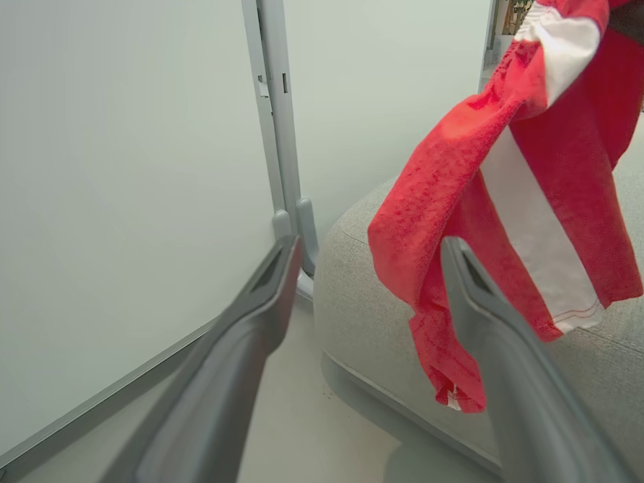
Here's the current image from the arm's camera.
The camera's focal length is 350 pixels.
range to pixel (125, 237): 583 millimetres.
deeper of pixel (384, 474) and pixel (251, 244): Pixel (251, 244).
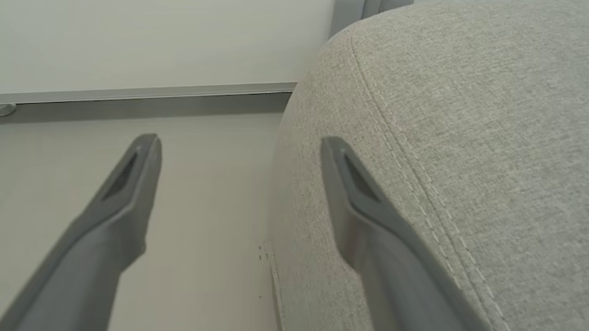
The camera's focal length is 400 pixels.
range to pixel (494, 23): 263 millimetres.
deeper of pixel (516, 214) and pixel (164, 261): Pixel (164, 261).
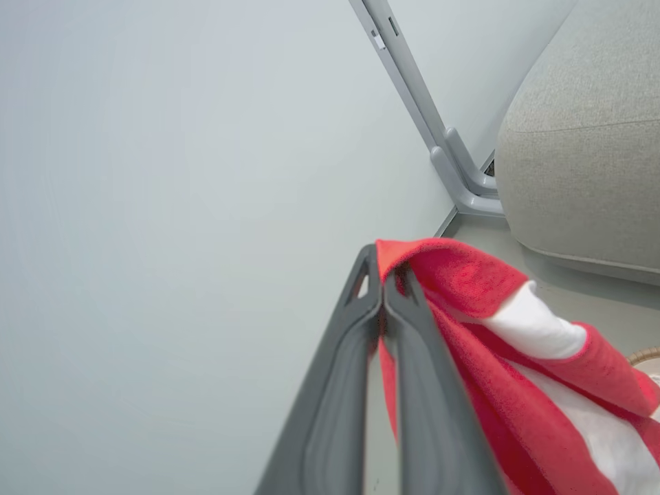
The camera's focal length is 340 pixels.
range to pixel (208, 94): 507 millimetres.
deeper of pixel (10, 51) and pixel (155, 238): Pixel (155, 238).
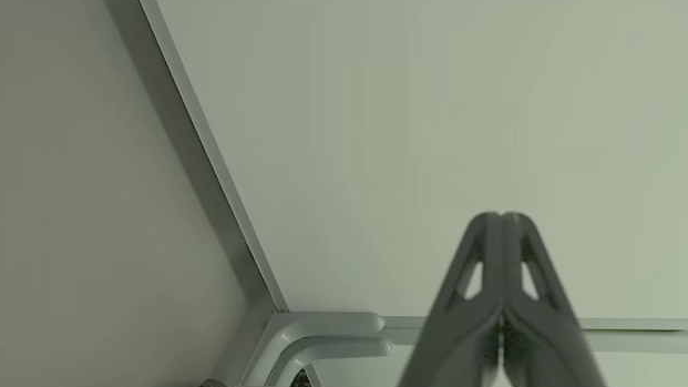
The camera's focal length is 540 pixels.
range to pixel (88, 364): 605 millimetres.
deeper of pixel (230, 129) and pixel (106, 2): Pixel (230, 129).
